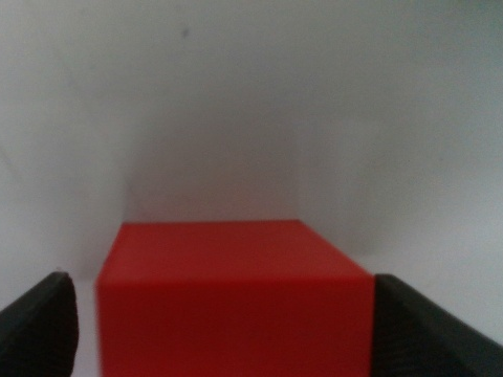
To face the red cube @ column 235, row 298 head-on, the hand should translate 0.2 cm to the right and 1.9 cm up.
